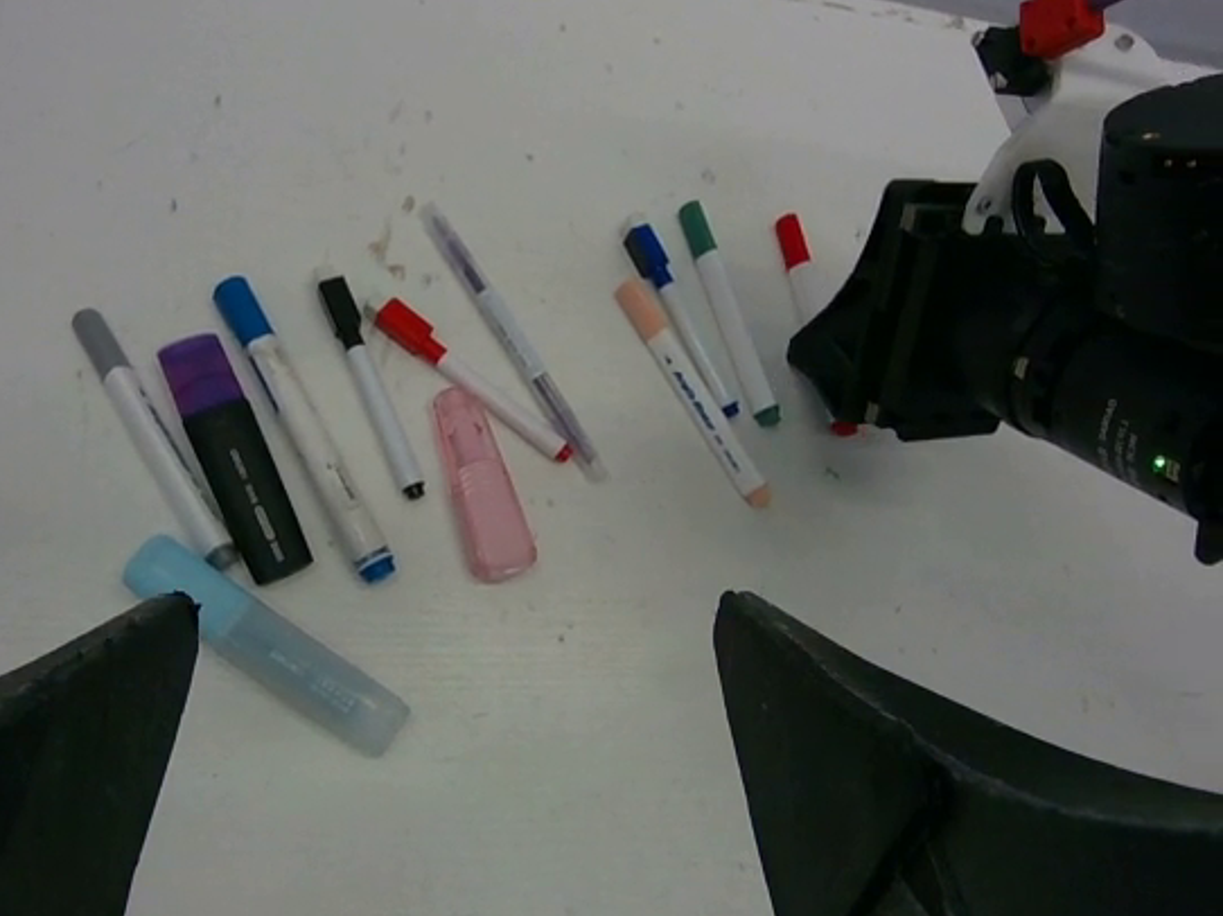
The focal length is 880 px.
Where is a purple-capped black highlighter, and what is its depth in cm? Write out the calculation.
Position in the image: (231, 454)
Endpoints: (186, 340), (283, 577)
Apparent span = √((283 - 186)² + (577 - 340)²) = 256 px
Actual span ≈ 10.6 cm
Distance = focal length × actual span / apparent span = 880 × 10.6 / 256 = 36.4 cm
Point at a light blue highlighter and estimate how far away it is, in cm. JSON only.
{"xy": [265, 646], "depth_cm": 32.2}
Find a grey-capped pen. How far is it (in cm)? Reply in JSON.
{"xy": [141, 434], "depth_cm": 34.7}
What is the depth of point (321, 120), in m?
0.425
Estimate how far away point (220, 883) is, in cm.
30.7
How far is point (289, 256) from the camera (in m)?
0.396
